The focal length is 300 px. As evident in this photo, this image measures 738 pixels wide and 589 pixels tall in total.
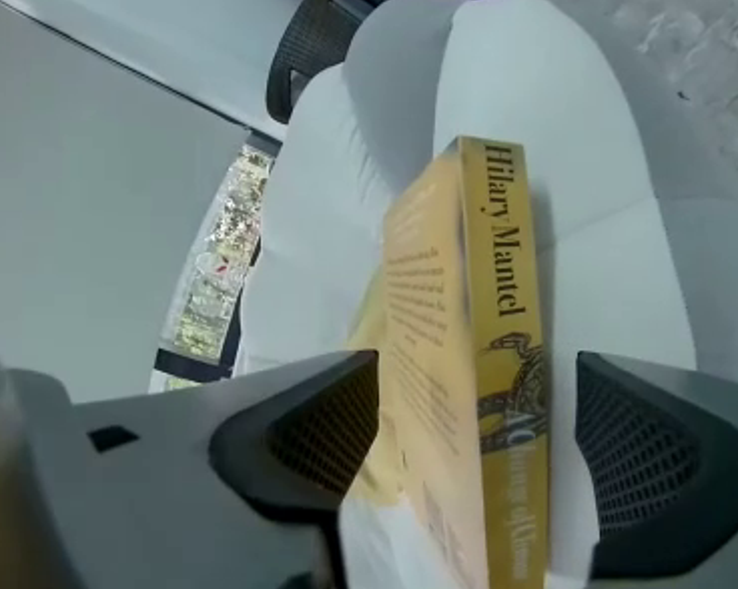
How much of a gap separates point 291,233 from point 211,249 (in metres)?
0.617

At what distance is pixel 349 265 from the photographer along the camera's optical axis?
0.600 metres

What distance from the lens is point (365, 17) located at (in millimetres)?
805

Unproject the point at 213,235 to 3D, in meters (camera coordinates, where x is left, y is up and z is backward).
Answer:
(0.593, 0.195, -1.147)

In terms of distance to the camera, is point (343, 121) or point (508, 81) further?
point (343, 121)

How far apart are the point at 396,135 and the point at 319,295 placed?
1.290 feet

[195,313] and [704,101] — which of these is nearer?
[704,101]

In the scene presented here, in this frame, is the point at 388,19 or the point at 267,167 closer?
the point at 388,19

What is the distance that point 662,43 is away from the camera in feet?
0.737

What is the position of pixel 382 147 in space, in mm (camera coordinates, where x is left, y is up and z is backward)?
(-10, 203, -394)

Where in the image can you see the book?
(490, 297)

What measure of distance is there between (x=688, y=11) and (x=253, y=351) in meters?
1.140

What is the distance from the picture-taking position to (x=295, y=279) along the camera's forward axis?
0.689m

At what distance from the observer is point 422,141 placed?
296mm

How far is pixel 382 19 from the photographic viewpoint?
0.284 m

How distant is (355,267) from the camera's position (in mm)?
594

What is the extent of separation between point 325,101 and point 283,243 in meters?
0.328

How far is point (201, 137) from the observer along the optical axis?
42.61 inches
